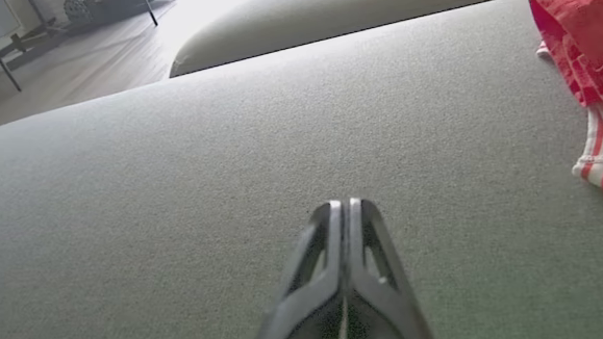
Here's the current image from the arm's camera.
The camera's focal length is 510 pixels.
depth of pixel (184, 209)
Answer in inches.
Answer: Approx. 12in
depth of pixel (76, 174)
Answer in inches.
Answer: Approx. 16in
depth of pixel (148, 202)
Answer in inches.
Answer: Approx. 13in
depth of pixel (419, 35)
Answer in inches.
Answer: Approx. 16in
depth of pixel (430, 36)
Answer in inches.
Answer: Approx. 16in
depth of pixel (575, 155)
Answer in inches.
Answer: Approx. 9in
